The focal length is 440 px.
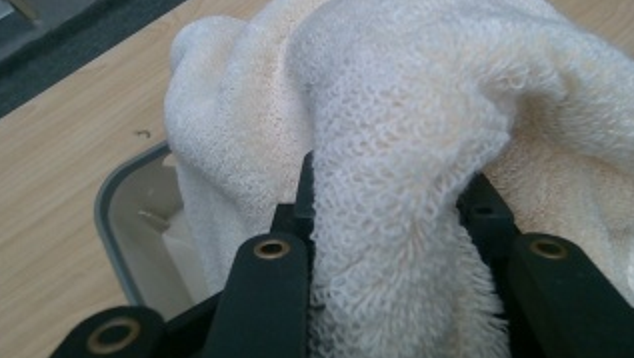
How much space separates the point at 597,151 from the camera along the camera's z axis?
96 millimetres

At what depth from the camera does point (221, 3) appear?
49.4 cm

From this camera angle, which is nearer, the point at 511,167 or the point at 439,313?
the point at 439,313

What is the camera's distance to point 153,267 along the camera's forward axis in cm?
34.4

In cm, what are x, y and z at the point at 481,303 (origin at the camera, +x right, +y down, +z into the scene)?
(2.8, 2.1, 7.5)

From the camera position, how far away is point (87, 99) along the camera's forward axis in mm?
470

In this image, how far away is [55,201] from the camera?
17.00 inches

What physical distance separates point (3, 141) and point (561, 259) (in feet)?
1.781

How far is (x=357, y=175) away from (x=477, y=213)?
24 mm

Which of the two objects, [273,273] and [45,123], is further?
[45,123]

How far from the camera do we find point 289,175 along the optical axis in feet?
0.437

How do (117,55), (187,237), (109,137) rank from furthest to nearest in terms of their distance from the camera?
(117,55) > (109,137) > (187,237)

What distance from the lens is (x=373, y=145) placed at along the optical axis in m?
0.079

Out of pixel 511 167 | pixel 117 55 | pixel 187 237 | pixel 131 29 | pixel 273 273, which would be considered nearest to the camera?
pixel 273 273

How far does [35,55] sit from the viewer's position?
130.0cm

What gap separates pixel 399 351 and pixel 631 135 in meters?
0.069

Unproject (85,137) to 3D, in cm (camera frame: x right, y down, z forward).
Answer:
(-23.7, -4.4, 45.3)

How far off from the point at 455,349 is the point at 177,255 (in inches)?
13.74

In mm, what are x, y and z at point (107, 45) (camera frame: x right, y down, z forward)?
(-612, -393, 1275)

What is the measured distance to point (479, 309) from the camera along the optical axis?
0.244ft

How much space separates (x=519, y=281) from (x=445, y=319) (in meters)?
0.014

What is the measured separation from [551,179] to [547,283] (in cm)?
5.1

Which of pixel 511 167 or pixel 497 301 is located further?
pixel 511 167
